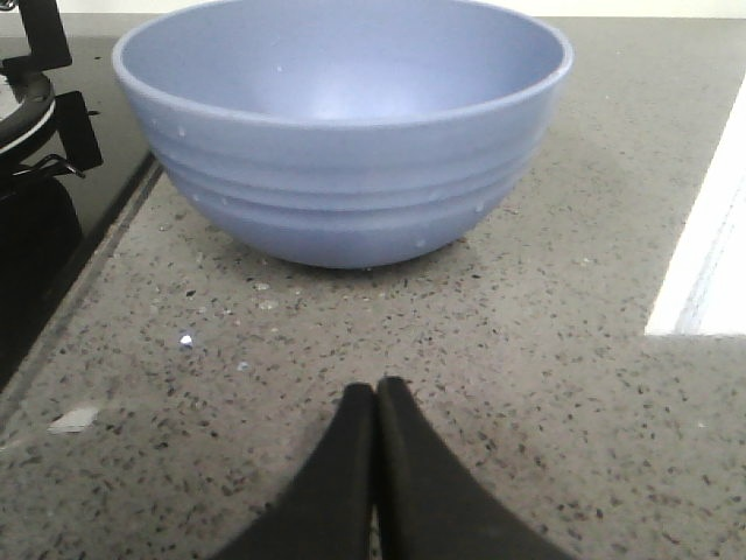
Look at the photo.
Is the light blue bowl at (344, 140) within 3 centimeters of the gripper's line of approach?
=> no
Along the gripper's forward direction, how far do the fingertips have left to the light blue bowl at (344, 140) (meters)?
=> 0.043 meters
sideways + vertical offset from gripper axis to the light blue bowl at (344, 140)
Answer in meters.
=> left: 0.008 meters and up: 0.051 meters
